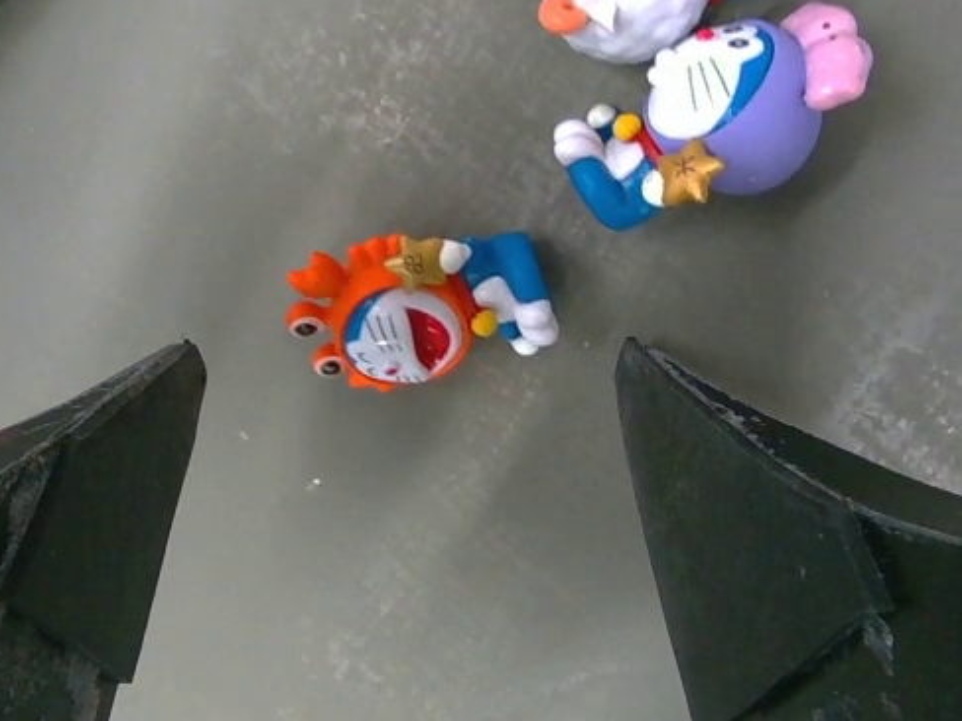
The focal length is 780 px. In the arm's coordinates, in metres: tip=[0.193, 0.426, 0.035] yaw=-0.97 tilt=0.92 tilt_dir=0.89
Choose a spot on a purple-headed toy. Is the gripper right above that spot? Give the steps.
Purple-headed toy: pixel (746, 91)
Going straight down, the gripper lands at: (408, 361)
Error right in the picture ≈ 0.060 m
Error up in the picture ≈ 0.046 m
Picture right, in the arm's axes = (cos(yaw), sin(yaw)) = (cos(-0.97), sin(-0.97)) = (0.565, -0.825)
Picture up, in the arm's axes = (-sin(yaw), cos(yaw)) = (0.825, 0.565)
Move = error right × picture right + error up × picture up = 0.060 × (0.565, -0.825) + 0.046 × (0.825, 0.565) = (0.072, -0.024) m
Target = tip + move = (0.193, 0.426) + (0.072, -0.024) = (0.265, 0.402) m
Length of the move = √(0.072² + (-0.024)²) = 0.076 m
Lined up (within 0.02 m)? 0.076 ≥ 0.02, so no
